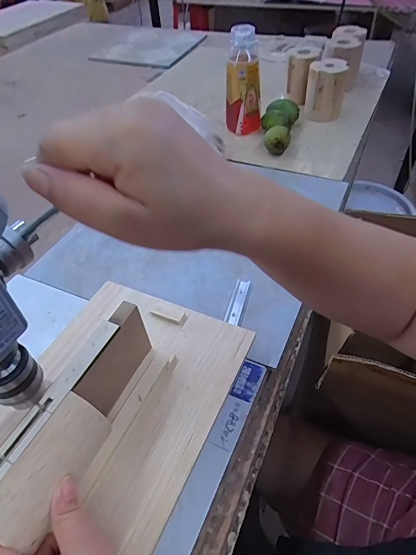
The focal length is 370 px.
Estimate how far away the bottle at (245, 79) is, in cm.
77.4
